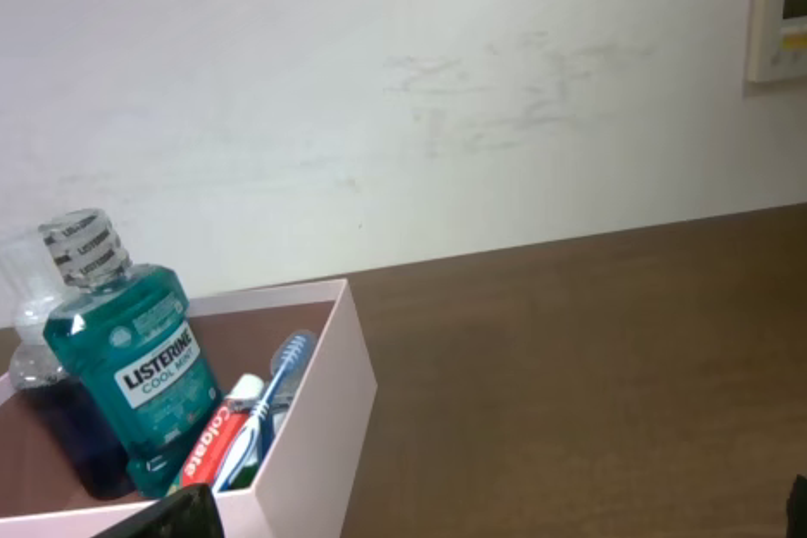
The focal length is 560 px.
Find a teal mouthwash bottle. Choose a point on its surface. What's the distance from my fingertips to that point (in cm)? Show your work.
Where the fingertips would meet: pixel (486, 514), depth ≈ 9.5 cm
Teal mouthwash bottle: pixel (119, 337), depth ≈ 30.1 cm
Forward = object depth − fingertip depth = 30.1 − 9.5 = 20.6 cm
Right of the fingertips ≈ -19.9 cm
Down from the fingertips ≈ -2.0 cm
Total distance = √(forward² + right² + down²) = √(20.6² + (-19.9)² + (-2.0)²) = 28.7 cm
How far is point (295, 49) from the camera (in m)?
0.524
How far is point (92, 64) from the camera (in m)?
0.516
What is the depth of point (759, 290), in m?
0.486
